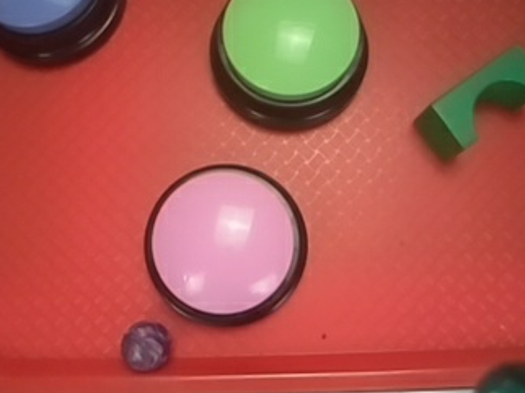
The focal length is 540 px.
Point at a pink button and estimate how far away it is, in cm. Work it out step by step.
Pixel: (222, 242)
Edges: (145, 246), (304, 246)
Apparent size = 304 − 145 = 159 px
True size ≈ 8.0 cm
Distance from the camera = focal length × true size / apparent size = 540 × 8.0 / 159 = 27.2 cm
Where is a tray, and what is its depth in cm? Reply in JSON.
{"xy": [36, 248], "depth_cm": 30.1}
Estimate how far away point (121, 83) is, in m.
0.309
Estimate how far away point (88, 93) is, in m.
0.308
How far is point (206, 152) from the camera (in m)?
0.305
